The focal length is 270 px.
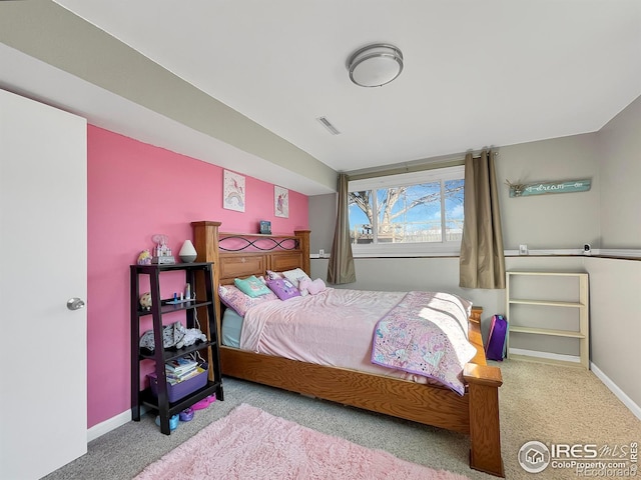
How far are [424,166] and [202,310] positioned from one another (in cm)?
327

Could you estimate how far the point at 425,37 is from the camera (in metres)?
1.56

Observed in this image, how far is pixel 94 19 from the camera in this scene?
1395 millimetres

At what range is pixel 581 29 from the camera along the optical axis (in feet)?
4.97

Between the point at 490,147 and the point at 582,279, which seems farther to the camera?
the point at 490,147

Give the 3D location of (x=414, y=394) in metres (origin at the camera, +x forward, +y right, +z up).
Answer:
(1.76, 0.62, -1.02)

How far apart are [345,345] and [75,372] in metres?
1.72

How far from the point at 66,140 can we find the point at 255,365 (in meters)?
2.10

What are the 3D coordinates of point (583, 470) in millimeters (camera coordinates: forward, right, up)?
(1505, 1480, -1300)

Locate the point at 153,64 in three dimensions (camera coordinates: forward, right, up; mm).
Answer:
(1723, -1075, 1133)

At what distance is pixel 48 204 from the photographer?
1.54 metres

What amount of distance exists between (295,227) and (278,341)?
227 centimetres

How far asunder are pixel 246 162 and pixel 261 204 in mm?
837

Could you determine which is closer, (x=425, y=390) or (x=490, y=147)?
(x=425, y=390)

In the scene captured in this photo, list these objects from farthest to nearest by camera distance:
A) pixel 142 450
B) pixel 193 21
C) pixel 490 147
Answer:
pixel 490 147, pixel 142 450, pixel 193 21

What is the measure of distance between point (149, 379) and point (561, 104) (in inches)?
163

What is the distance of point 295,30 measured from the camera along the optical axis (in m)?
1.49

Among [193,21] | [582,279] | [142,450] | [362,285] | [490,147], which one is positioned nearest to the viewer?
[193,21]

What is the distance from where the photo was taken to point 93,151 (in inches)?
75.0

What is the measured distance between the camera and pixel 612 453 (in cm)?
162

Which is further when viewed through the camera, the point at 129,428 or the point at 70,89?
the point at 129,428

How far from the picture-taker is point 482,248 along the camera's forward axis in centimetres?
325

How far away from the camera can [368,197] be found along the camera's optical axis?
4.25 meters
